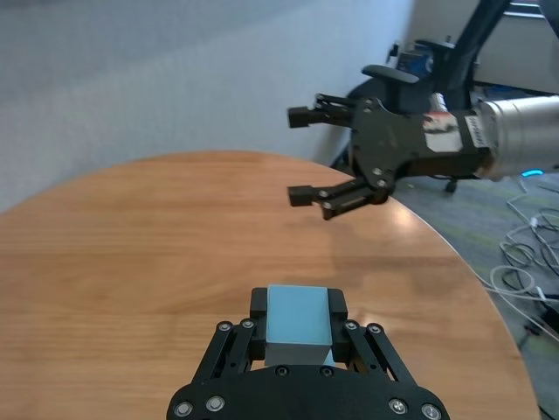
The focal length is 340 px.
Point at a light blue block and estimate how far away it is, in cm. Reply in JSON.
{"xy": [298, 328], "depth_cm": 15.0}
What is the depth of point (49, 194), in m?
0.459
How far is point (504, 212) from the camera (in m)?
1.725
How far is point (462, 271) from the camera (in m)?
0.373
